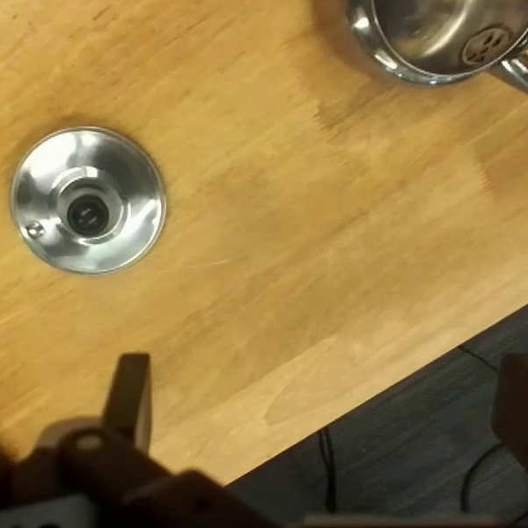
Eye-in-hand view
How wide does the lid measure, in inches?
=> Something like 3.7 in.
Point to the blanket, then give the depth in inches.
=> The camera can't see the blanket from here.
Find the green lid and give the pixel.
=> I can't see the green lid here.
